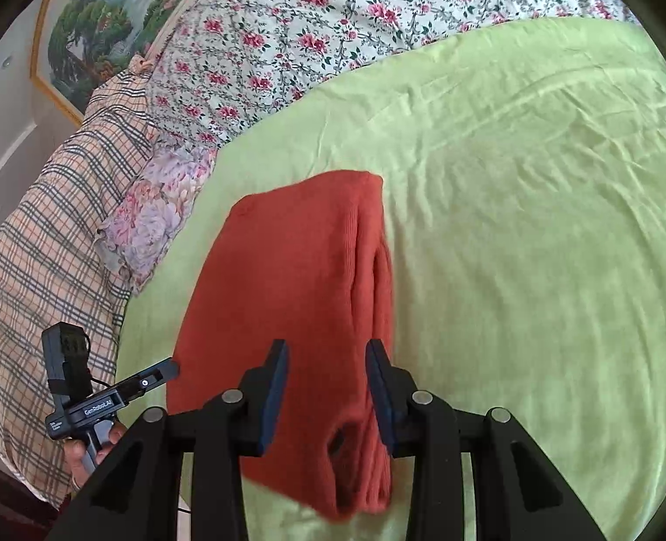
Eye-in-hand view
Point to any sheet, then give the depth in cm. (525, 208), 15 centimeters
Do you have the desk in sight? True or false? False
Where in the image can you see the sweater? (285, 295)
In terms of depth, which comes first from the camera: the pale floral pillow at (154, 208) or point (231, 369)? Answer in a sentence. I'd say point (231, 369).
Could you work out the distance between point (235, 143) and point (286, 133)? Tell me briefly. Close to 22 centimeters.
